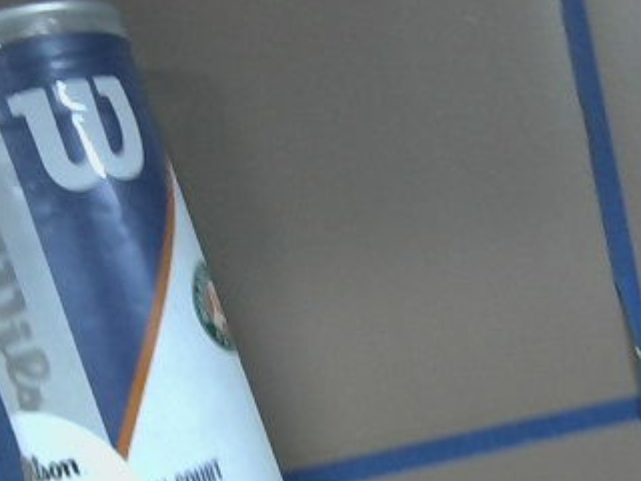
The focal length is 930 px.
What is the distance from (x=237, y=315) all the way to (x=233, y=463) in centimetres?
8.0

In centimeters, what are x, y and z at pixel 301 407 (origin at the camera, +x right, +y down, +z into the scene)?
(-0.7, 6.1, 33.5)

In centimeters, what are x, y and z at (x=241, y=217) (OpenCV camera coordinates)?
(-2.9, -0.8, 33.8)

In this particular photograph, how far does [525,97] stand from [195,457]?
0.625ft

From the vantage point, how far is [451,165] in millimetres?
353

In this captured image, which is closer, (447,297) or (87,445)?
(87,445)

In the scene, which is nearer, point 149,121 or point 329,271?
point 149,121

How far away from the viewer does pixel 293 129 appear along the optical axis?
344mm

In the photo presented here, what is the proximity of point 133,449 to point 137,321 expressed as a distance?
0.036 meters

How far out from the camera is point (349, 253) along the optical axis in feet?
1.128

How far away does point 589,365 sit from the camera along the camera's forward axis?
1.168ft

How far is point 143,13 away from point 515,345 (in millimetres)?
182

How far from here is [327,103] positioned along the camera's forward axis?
0.347 meters

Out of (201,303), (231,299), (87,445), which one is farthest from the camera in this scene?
(231,299)

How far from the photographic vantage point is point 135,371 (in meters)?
0.254

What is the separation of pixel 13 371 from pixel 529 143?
0.207 metres

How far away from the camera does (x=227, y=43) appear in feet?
1.124

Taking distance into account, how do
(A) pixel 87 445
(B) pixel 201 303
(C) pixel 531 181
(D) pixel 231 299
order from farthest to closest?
(C) pixel 531 181 → (D) pixel 231 299 → (B) pixel 201 303 → (A) pixel 87 445

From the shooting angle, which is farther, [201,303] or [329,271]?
[329,271]

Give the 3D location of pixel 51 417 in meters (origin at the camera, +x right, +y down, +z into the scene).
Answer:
(-0.076, 0.050, 0.255)

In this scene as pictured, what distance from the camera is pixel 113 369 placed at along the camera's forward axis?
0.252m

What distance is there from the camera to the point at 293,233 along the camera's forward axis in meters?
0.341

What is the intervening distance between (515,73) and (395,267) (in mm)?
86
